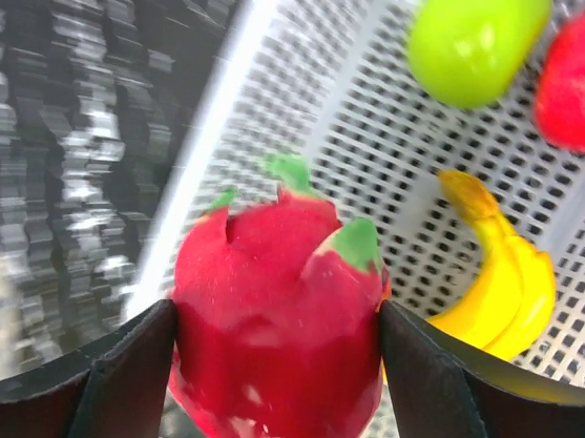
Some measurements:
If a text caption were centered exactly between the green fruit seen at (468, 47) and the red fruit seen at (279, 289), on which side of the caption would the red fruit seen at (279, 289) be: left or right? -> Left
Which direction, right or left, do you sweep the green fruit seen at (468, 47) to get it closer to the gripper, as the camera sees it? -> Left
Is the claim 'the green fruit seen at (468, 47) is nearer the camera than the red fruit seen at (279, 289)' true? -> No
